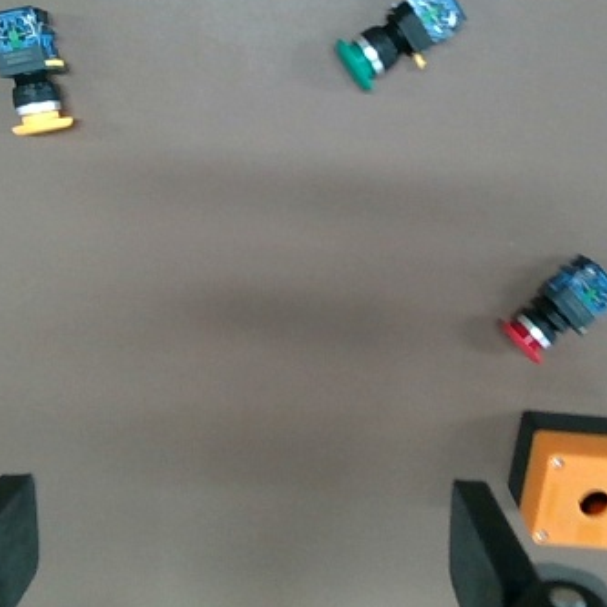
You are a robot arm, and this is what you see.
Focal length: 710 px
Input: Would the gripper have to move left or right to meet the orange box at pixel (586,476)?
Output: right
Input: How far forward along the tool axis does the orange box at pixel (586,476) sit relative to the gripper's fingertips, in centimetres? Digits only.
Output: 30.4
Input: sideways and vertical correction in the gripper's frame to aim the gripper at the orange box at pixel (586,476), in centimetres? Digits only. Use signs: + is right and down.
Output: 21.3, 14.1
